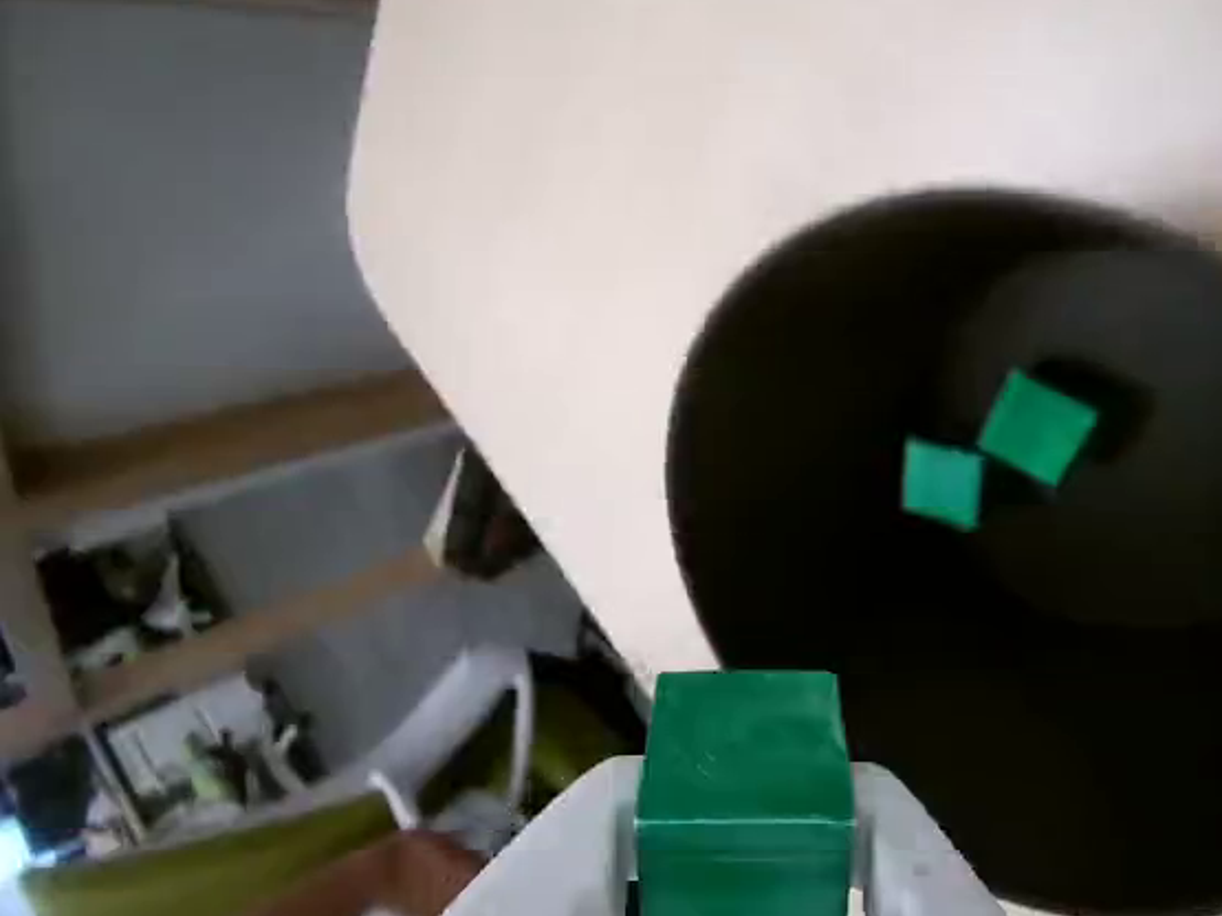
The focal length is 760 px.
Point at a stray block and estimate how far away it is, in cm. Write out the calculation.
Pixel: (1040, 428)
Opposite edges: (1017, 467), (1056, 391)
Apparent size = √((1056 − 1017)² + (467 − 391)²) = 85 px
Real size ≈ 2.0 cm
Distance = focal length × real size / apparent size = 760 × 2.0 / 85 = 17.9 cm
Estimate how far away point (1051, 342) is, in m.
0.190
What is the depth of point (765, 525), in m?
0.195
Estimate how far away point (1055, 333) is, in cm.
18.8
